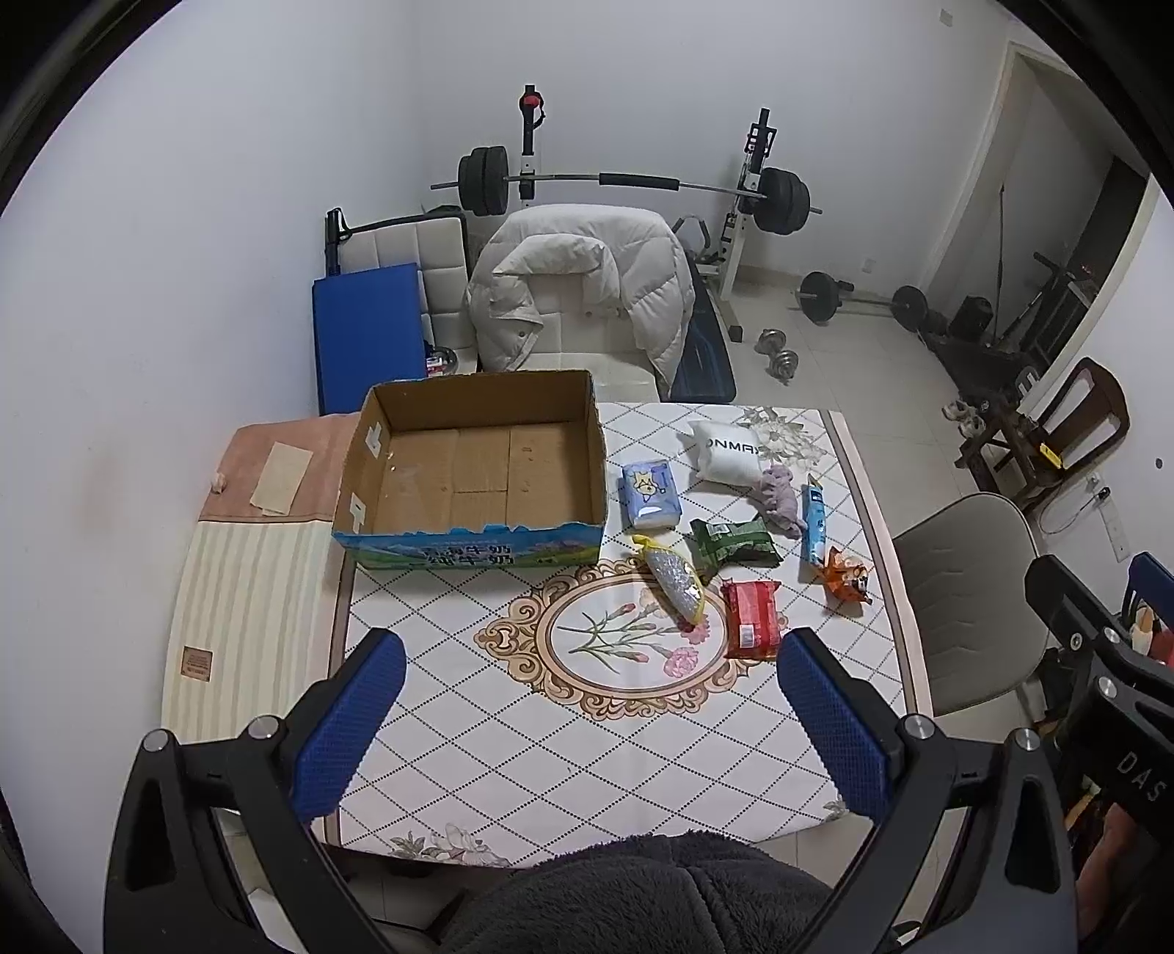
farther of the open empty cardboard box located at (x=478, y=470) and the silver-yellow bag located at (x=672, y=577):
The open empty cardboard box
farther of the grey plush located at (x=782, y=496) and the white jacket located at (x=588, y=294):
The white jacket
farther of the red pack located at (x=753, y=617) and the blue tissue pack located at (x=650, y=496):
The blue tissue pack
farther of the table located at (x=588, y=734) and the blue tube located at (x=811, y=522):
The blue tube
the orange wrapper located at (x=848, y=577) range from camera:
55 centimeters
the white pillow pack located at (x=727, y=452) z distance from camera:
62 centimeters
